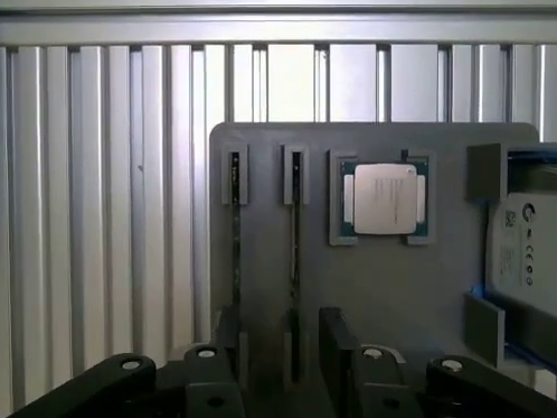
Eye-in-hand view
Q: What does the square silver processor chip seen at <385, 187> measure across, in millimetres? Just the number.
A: 38
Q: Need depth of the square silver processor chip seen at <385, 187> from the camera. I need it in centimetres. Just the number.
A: 26.3
